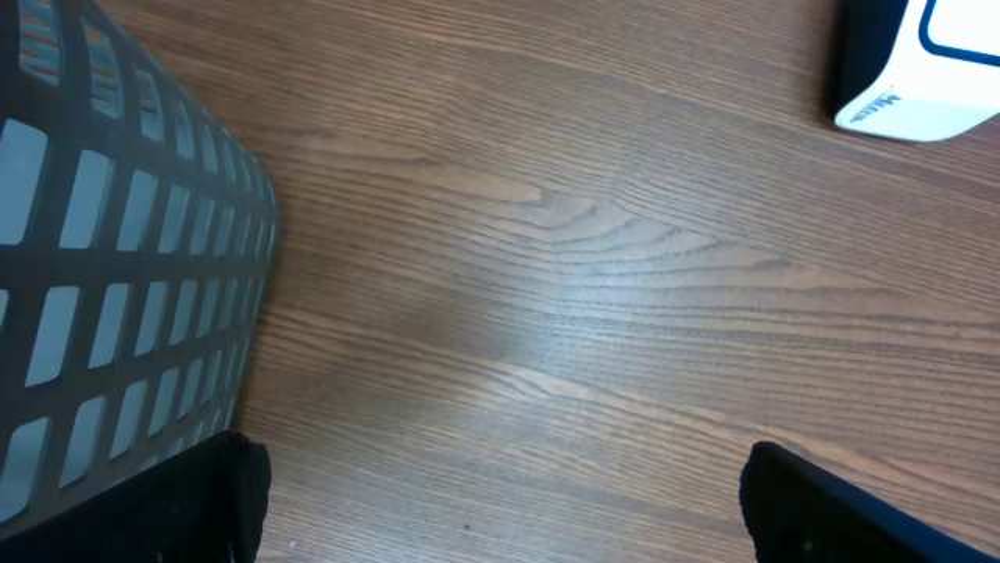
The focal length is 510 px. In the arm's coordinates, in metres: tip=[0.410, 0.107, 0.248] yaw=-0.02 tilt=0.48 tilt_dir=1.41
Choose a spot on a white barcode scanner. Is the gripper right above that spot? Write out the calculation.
White barcode scanner: at (914, 93)
Spot straight below the gripper: (472, 339)
Offset right in the picture ~ 0.269 m
Offset up in the picture ~ 0.157 m
Picture right, in the arm's axes = (cos(yaw), sin(yaw)) = (cos(-0.02), sin(-0.02)) = (1.000, -0.020)
Picture up, in the arm's axes = (-sin(yaw), cos(yaw)) = (0.020, 1.000)
Move = offset right * picture right + offset up * picture up = 0.269 * (1.000, -0.020) + 0.157 * (0.020, 1.000) = (0.272, 0.152) m
New position = tip + move = (0.410, 0.107) + (0.272, 0.152) = (0.682, 0.259) m
Length of the move = sqrt(0.272**2 + 0.152**2) = 0.312 m
Lined up (within 0.02 m)? 0.312 >= 0.02, so no
